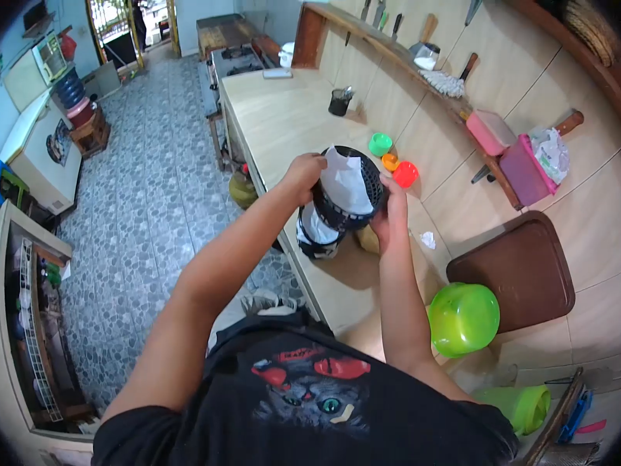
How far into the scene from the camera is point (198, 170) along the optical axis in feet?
5.562

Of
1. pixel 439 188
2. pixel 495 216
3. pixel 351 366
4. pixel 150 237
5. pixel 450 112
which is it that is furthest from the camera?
pixel 150 237

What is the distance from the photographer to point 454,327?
47.9 centimetres

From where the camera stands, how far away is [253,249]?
0.355 m

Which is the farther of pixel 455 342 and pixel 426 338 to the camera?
pixel 455 342

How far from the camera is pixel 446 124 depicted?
0.600m

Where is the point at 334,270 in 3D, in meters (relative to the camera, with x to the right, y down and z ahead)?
(0.075, 0.114, 0.733)

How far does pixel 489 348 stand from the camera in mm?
579

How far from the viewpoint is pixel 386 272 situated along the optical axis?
1.441 feet

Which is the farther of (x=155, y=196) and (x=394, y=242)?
(x=155, y=196)

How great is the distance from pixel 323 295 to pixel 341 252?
15.4 centimetres

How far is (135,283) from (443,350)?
5.673 ft

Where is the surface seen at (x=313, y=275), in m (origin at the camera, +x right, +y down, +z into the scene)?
(0.008, 0.118, 0.655)

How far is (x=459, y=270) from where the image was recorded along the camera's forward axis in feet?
2.153

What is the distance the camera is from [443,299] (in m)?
0.544

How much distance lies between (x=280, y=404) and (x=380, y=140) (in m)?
0.896

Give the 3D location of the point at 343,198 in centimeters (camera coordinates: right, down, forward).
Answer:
(6.6, -7.0, 48.0)

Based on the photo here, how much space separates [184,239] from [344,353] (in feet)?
4.729

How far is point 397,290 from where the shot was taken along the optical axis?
16.11 inches

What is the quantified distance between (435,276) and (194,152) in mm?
1927

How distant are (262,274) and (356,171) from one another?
1.074m

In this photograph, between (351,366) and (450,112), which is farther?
(450,112)

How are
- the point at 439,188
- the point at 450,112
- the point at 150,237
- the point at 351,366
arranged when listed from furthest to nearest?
1. the point at 150,237
2. the point at 439,188
3. the point at 450,112
4. the point at 351,366
